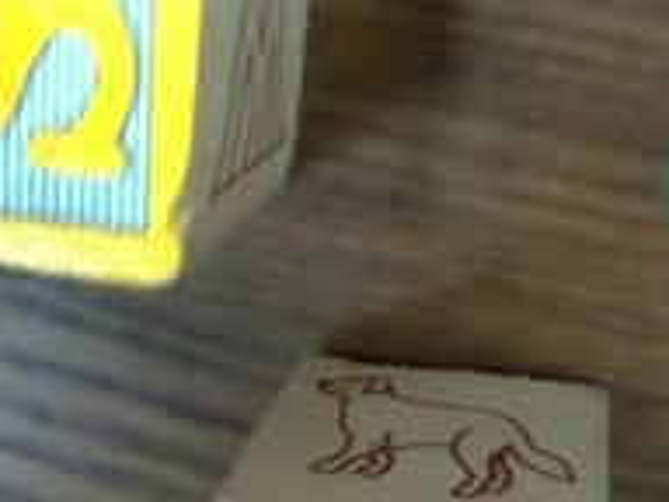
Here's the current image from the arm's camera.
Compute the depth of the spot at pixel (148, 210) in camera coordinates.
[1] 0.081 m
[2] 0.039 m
[1]
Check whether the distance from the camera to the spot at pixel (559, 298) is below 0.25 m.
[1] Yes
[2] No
[1]
